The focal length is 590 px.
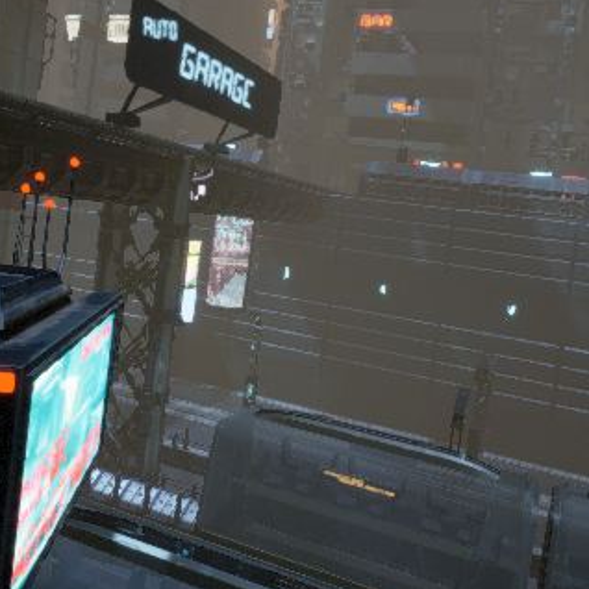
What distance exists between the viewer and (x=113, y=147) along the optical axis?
1647cm

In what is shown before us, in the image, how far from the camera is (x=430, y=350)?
30488 millimetres

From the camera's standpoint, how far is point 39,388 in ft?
11.7

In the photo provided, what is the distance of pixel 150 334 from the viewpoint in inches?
823

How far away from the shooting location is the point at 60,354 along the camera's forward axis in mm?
3790

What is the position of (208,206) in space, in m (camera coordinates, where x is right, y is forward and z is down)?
(-3.11, 22.12, -3.36)

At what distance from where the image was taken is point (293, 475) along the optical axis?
16809 millimetres

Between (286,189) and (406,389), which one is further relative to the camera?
(406,389)

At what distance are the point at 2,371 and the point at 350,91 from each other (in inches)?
1752

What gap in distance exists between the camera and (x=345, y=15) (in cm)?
4407

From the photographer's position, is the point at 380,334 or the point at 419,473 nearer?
the point at 419,473

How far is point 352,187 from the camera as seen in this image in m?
44.8

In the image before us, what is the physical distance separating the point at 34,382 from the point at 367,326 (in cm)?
2894

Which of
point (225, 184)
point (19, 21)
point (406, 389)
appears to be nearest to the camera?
point (225, 184)

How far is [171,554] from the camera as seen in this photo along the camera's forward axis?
9310 mm

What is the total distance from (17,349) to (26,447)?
546 millimetres

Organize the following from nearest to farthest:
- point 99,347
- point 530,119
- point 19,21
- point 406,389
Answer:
point 99,347 → point 19,21 → point 406,389 → point 530,119

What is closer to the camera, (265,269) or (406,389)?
(406,389)

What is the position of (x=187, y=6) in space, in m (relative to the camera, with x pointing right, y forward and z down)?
(-8.93, 49.56, -24.71)

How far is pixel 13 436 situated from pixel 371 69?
41.3m

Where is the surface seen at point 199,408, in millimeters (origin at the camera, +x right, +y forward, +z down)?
(-4778, 31640, 5730)

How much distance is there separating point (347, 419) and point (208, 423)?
7.57 m

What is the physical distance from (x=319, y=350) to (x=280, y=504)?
16122 mm
